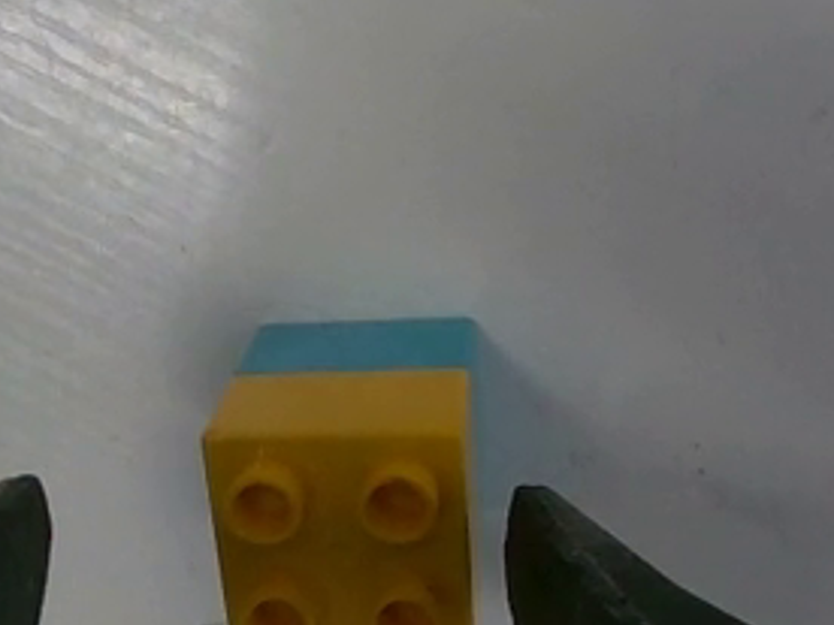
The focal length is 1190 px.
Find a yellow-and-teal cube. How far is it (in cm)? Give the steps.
Position in the image: (339, 430)
Endpoints: (209, 485), (469, 487)
Size in pixels = sqrt((469 - 209)^2 + (487 - 485)^2) = 260 px
Physical size: about 3.1 cm
Distance = focal length * physical size / size in pixels = 1190 * 3.1 / 260 = 14.2 cm
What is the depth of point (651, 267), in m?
0.17
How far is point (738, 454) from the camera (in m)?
0.17
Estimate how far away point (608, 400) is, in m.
0.17
